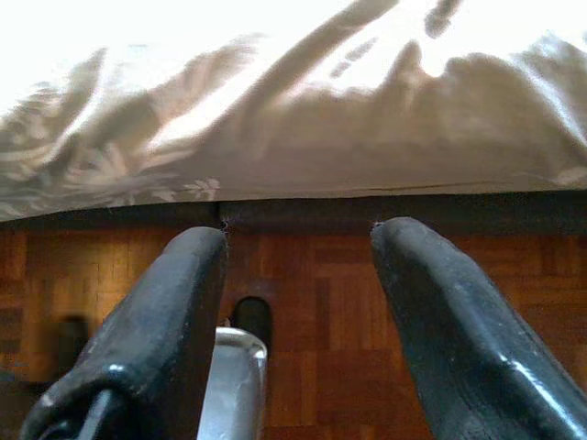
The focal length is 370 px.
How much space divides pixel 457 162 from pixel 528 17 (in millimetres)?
116

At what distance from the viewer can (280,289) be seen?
705 mm

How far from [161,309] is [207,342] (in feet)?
0.064

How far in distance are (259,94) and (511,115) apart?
197 mm

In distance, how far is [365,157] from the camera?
317 millimetres

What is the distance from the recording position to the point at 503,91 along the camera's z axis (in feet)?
0.888

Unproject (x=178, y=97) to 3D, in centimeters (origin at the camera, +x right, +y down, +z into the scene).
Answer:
(-8.2, -8.7, 26.9)

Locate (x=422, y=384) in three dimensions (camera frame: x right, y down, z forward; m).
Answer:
(0.028, 0.036, 0.078)

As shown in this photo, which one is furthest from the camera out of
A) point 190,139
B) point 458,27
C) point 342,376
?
point 342,376

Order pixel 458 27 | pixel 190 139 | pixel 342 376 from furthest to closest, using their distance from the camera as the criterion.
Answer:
pixel 342 376
pixel 190 139
pixel 458 27

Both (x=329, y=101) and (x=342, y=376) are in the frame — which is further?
(x=342, y=376)

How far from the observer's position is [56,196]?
0.341m

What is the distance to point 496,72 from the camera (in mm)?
263

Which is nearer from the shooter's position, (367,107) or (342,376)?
(367,107)

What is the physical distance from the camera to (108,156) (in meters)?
0.303

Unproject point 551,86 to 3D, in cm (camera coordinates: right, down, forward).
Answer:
(19.5, -9.7, 27.0)

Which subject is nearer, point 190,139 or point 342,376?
point 190,139

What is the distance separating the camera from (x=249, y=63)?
257mm

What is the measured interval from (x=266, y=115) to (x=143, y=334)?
24.2cm

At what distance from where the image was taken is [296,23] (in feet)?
0.827

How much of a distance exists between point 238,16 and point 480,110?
193mm

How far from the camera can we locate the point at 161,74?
263mm

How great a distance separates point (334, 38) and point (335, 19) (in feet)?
0.043
